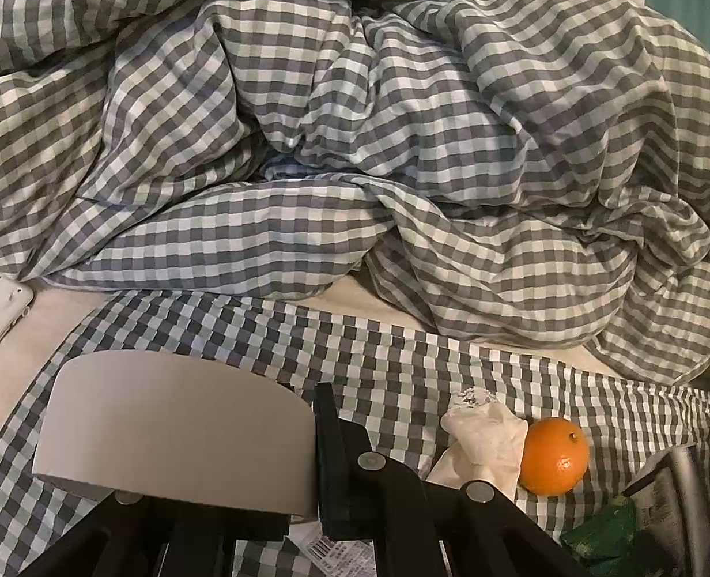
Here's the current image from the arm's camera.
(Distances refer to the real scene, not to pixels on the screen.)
<question>Based on this photo, what's the distance between the spot at x=589, y=226 and the spot at x=110, y=121?</question>
<answer>37.3 cm</answer>
<question>Which one is more in the foreground, the spot at x=110, y=121 or the spot at x=589, y=226?</question>
<answer>The spot at x=110, y=121</answer>
<question>Tell me how far into the scene the spot at x=565, y=204 sits, measured from the camera.</question>
<answer>24.0 cm</answer>
<question>Between the spot at x=178, y=110 and the spot at x=55, y=493, which is further from where the shot was taken?</question>
<answer>The spot at x=178, y=110</answer>
<question>Is the spot at x=91, y=378 at less than 15 cm from the camera?</question>
<answer>Yes</answer>
